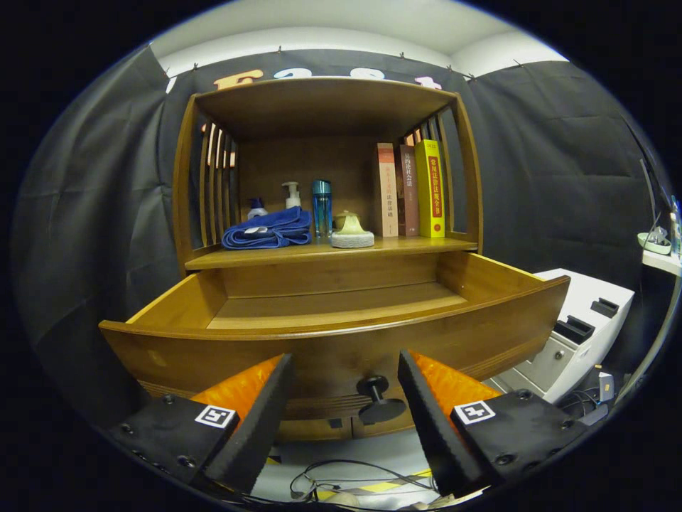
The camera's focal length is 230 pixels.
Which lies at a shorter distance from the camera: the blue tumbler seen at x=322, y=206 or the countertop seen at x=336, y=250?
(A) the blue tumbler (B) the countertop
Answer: (B)
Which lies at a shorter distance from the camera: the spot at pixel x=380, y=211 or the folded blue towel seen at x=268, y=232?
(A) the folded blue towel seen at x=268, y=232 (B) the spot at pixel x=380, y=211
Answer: (A)
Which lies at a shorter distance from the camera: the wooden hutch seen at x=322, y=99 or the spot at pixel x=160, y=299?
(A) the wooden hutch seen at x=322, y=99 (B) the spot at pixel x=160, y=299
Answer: (B)
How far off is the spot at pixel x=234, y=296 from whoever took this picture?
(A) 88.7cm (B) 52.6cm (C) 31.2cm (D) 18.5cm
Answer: (B)
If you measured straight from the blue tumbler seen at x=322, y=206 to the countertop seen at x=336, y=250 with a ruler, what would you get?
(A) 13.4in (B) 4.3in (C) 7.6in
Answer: (A)
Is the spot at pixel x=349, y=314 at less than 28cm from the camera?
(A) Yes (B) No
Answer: (B)
